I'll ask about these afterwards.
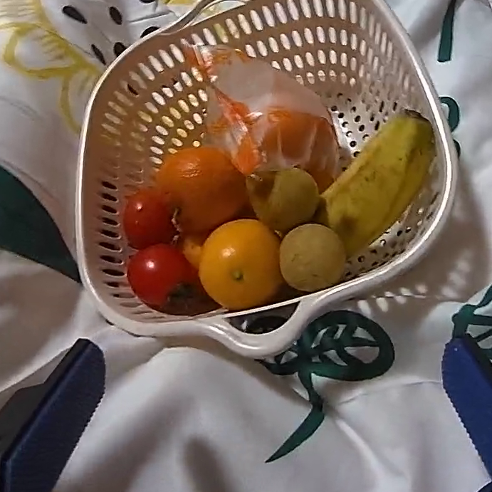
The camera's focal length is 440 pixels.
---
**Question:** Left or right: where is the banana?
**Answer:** right

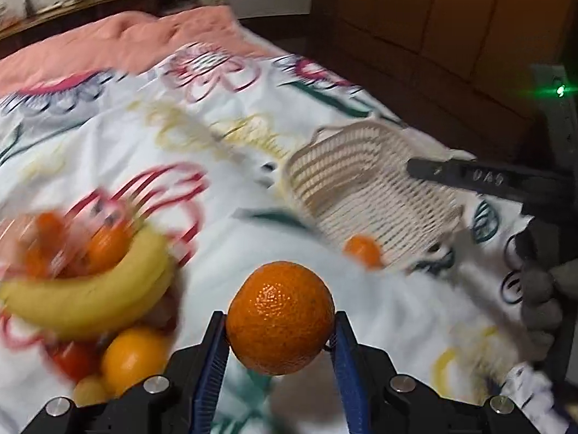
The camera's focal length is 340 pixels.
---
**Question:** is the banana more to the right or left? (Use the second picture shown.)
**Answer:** left

